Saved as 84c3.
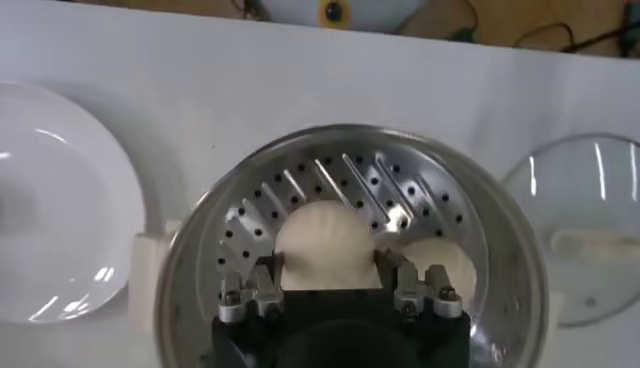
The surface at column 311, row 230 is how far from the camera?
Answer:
roughly 23.7 centimeters
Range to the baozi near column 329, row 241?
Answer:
roughly 23.3 centimeters
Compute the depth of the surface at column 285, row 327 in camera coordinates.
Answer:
roughly 14.0 centimeters
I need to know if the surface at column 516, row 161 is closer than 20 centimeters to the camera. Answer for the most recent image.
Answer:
no
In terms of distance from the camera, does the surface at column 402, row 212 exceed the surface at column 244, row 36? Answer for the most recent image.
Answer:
no
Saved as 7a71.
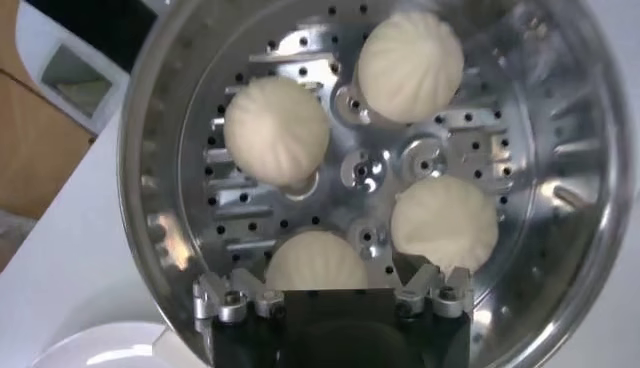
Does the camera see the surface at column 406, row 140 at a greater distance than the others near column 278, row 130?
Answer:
yes
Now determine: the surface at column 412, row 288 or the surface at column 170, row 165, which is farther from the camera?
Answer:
the surface at column 170, row 165
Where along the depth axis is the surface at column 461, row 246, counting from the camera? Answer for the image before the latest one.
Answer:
roughly 30.3 centimeters
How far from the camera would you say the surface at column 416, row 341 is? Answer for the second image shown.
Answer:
roughly 12.4 centimeters
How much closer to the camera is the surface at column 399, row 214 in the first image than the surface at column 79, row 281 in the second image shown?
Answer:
9.2 centimeters
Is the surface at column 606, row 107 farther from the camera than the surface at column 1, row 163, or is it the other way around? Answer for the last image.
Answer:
the surface at column 1, row 163
